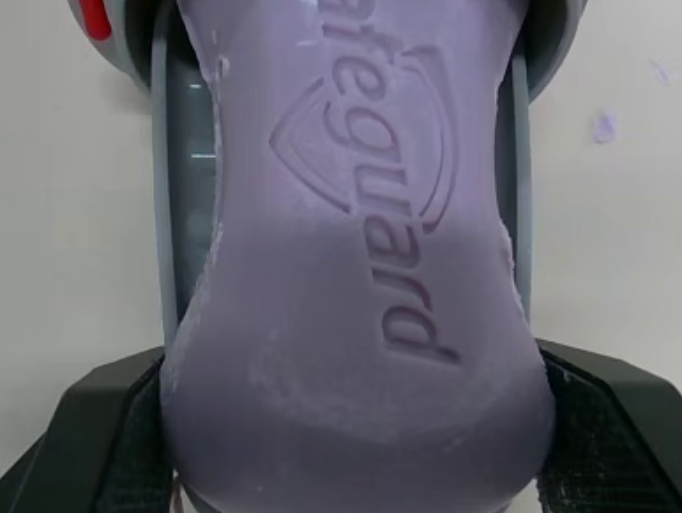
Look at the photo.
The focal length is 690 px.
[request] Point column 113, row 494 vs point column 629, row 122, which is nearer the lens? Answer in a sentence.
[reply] Of the two, point column 113, row 494 and point column 629, row 122, the one nearest the camera is point column 113, row 494.
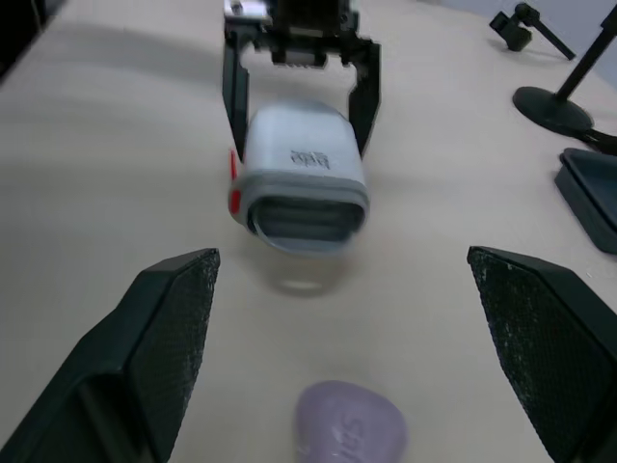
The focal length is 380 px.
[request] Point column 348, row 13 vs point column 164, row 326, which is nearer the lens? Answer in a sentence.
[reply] Of the two, point column 348, row 13 and point column 164, row 326, the one nearest the camera is point column 164, row 326.
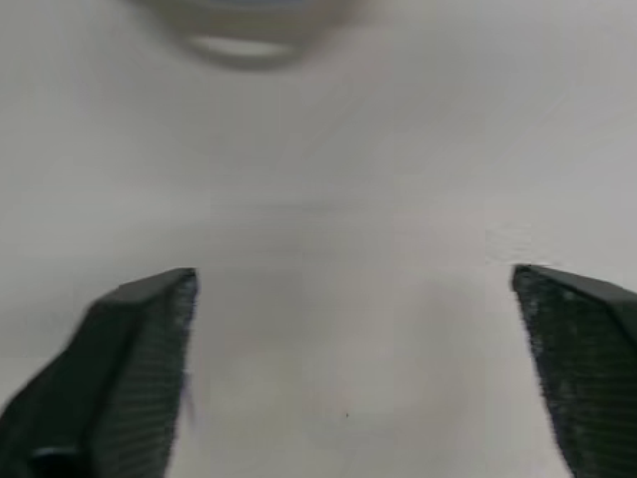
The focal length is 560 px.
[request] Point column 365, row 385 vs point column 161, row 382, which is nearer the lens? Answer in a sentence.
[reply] Of the two, point column 365, row 385 and point column 161, row 382, the one nearest the camera is point column 161, row 382.
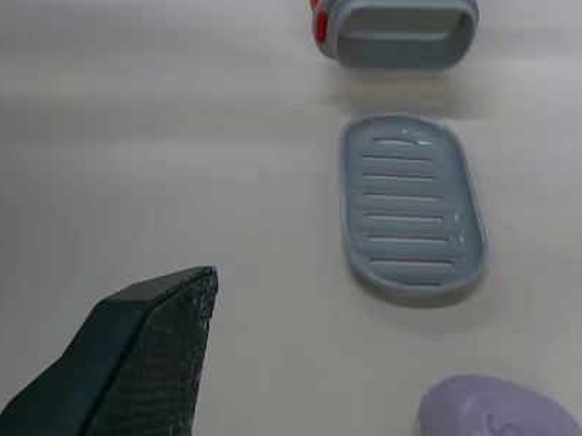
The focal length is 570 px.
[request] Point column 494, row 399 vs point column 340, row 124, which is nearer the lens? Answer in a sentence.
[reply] Of the two, point column 494, row 399 and point column 340, row 124, the one nearest the camera is point column 494, row 399.
